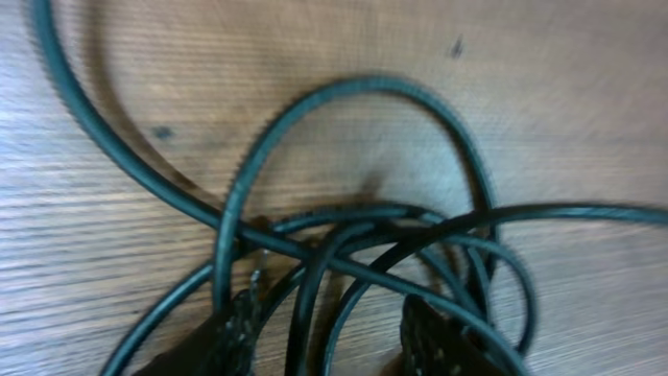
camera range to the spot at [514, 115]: 153 millimetres
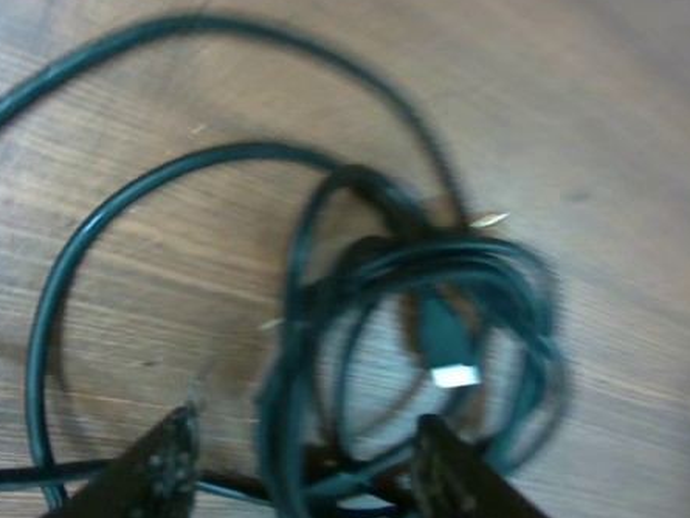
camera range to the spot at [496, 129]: 215 millimetres
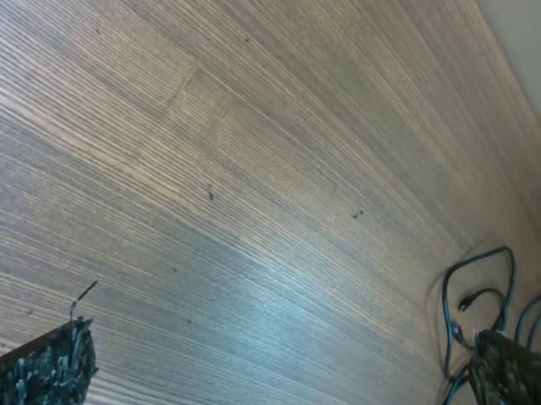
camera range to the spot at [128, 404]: 302 millimetres
